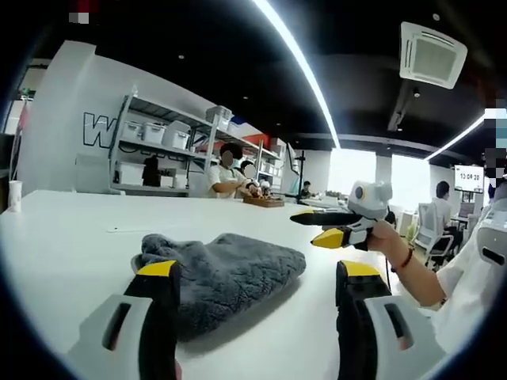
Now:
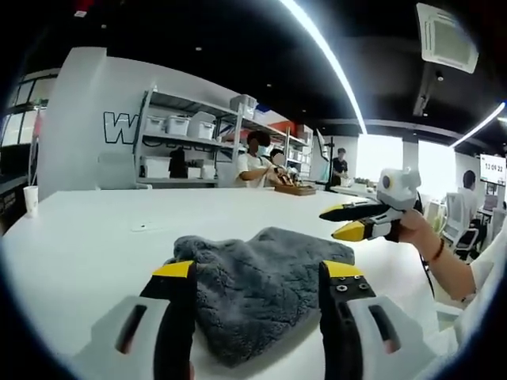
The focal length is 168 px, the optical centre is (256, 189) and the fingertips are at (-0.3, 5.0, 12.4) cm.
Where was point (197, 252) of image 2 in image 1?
[160, 248]
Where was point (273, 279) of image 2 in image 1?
[220, 272]
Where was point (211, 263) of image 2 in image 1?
[171, 257]
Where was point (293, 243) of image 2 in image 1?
[246, 246]
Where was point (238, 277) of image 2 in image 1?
[194, 270]
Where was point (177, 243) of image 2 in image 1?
[145, 239]
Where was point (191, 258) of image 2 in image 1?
[154, 252]
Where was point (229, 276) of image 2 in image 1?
[185, 269]
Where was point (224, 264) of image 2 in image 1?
[183, 259]
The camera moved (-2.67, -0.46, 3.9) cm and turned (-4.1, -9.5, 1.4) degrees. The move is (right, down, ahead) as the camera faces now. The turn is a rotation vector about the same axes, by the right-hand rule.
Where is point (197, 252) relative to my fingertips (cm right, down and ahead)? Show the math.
Match in image 1: (160, 248)
Lens distortion: too large to triangulate
Depth by eye ≈ 17.3 cm
Right of the camera ≈ -6.7 cm
Down from the camera ≈ 7.2 cm
Offset = (right, down, depth) − fingertips = (-6.7, 7.2, 17.3) − (-0.3, 5.0, 12.4) = (-6.4, 2.2, 4.9) cm
Would closing now pinch that exact spot? no
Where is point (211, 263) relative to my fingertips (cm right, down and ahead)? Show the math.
Match in image 1: (171, 257)
Lens distortion: too large to triangulate
Depth by eye ≈ 16.6 cm
Right of the camera ≈ -5.0 cm
Down from the camera ≈ 8.0 cm
Offset = (right, down, depth) − fingertips = (-5.0, 8.0, 16.6) − (-0.3, 5.0, 12.4) = (-4.7, 3.0, 4.2) cm
Would closing now pinch that exact spot? no
